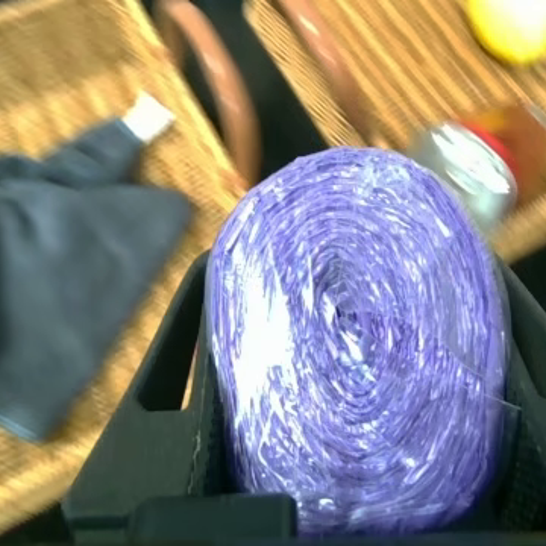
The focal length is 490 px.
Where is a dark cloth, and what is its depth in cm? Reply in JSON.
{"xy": [41, 240], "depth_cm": 28.1}
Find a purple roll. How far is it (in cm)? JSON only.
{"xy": [358, 316], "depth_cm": 7.9}
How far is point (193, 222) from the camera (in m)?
0.340
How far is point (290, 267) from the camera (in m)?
0.082
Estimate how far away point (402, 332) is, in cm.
7.9
